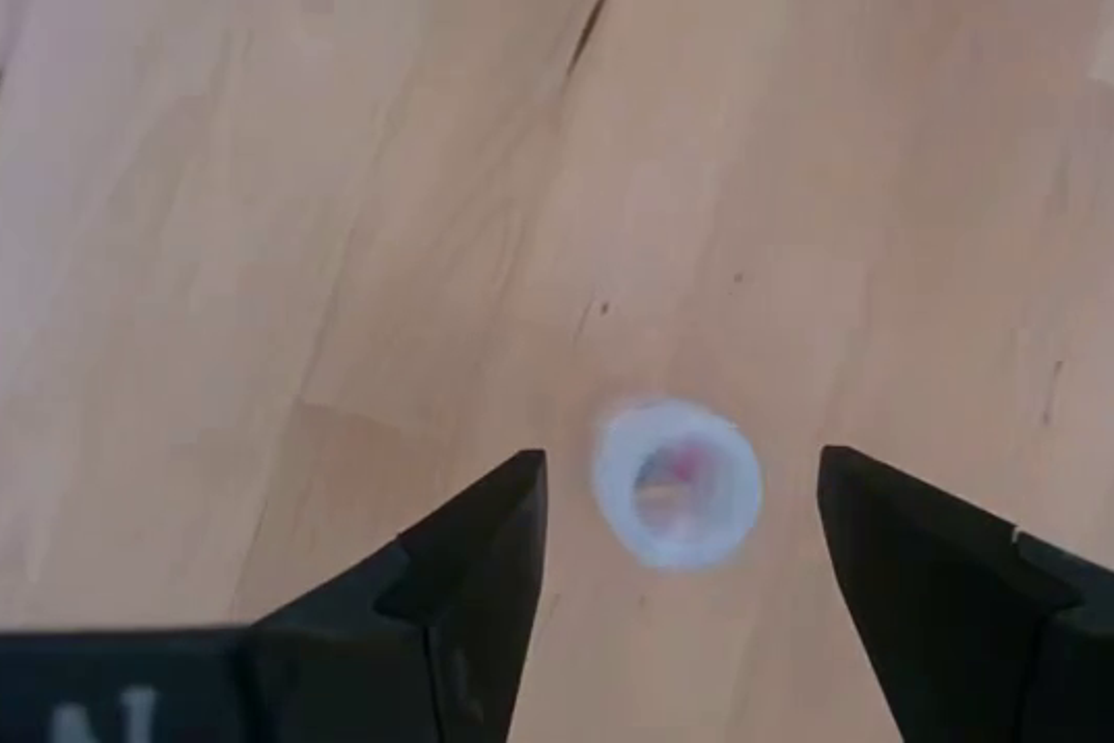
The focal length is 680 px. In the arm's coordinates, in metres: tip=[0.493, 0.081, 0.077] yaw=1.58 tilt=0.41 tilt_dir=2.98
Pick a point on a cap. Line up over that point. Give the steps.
Cap: at (677, 480)
Where the gripper would land: (650, 446)
Offset right in the picture: about 0.008 m
Offset up in the picture: about -0.009 m
Picture right, in the arm's axes = (cos(yaw), sin(yaw)) = (cos(1.58), sin(1.58)) = (-0.009, 1.000)
Picture up, in the arm's axes = (-sin(yaw), cos(yaw)) = (-1.000, -0.009)
Move = offset right * picture right + offset up * picture up = 0.008 * (-0.009, 1.000) + (-0.009) * (-1.000, -0.009) = (0.009, 0.008) m
Target = tip + move = (0.493, 0.081) + (0.009, 0.008) = (0.502, 0.089) m
Distance to move = sqrt(0.009^2 + 0.008^2) = 0.012 m
Lined up to begin with (within 0.02 m)? 0.012 < 0.02, so yes
